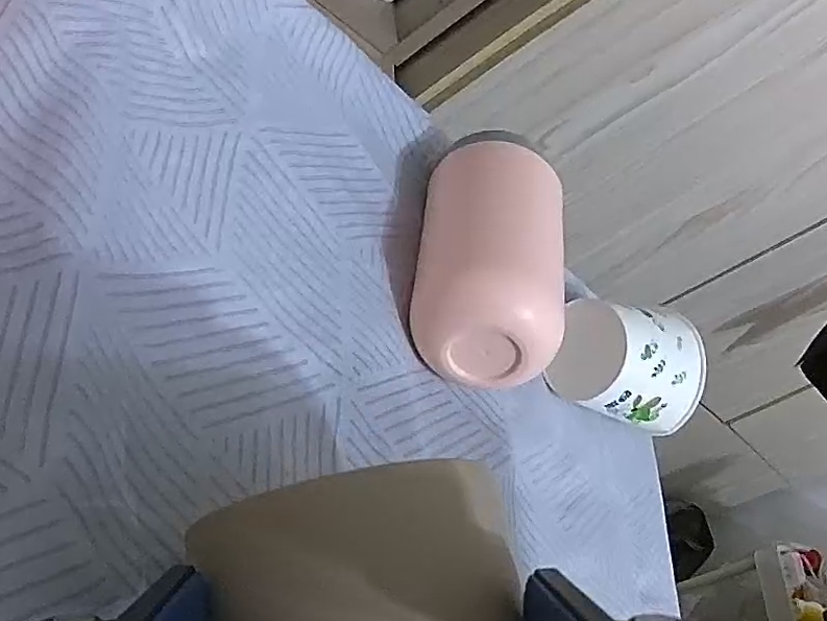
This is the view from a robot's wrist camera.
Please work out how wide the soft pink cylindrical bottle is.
Around 58 mm
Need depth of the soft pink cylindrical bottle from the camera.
Around 270 mm
